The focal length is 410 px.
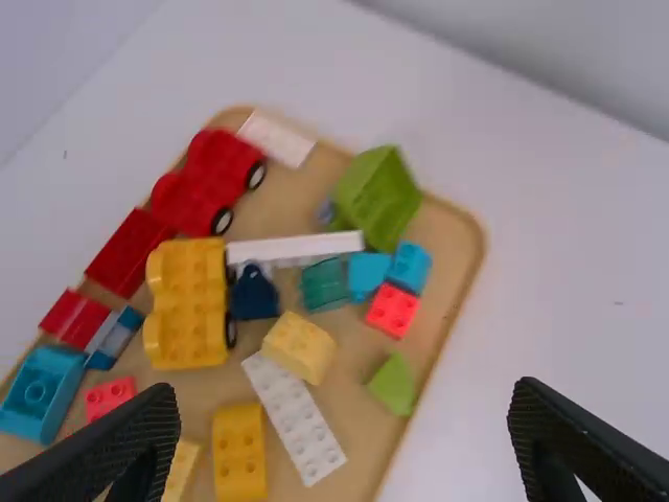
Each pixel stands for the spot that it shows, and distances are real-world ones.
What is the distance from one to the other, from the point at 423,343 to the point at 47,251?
315mm

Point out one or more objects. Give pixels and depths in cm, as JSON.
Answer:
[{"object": "white studded plate", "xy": [294, 418], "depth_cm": 29.1}, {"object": "yellow block", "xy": [299, 348], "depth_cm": 28.5}, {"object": "long white brick", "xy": [294, 248], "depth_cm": 30.0}, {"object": "longer yellow brick", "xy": [241, 454], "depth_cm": 27.2}]

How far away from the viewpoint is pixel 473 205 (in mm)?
361

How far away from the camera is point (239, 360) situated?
31.1 cm

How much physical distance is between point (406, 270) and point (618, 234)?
0.671 feet

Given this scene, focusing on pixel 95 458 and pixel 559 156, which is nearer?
pixel 95 458

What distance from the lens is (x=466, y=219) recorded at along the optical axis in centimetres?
35.2

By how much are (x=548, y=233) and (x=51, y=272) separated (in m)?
0.417

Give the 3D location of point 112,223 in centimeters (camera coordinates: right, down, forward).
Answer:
(-19.6, -2.7, 34.3)

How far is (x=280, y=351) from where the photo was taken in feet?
0.935

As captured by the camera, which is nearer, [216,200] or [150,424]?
[150,424]

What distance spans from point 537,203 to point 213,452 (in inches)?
12.96

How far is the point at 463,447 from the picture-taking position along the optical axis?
0.971ft

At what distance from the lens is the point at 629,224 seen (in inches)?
14.20

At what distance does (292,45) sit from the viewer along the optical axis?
16.22 inches

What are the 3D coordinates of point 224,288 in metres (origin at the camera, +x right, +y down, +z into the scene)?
(-0.089, 0.025, 0.305)

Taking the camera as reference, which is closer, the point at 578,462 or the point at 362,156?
the point at 578,462

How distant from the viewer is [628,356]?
0.322 meters
